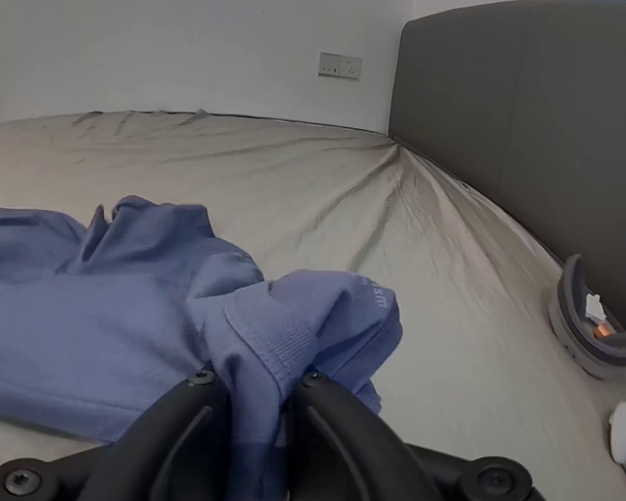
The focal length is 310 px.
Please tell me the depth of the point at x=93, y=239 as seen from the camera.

255 millimeters

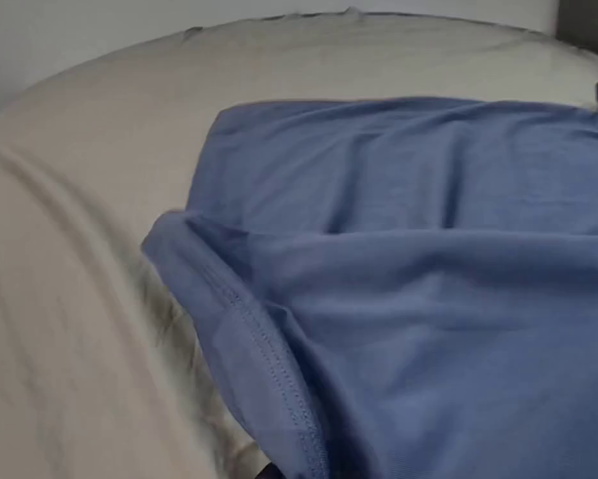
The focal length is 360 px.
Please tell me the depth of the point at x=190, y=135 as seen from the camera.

329 millimeters

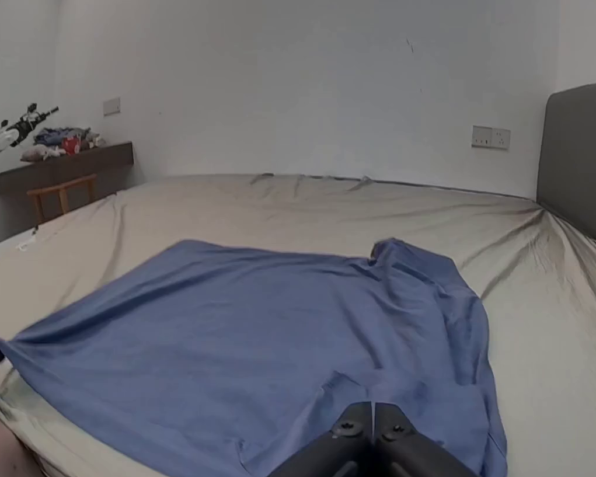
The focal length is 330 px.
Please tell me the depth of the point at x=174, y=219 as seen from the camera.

967 millimeters

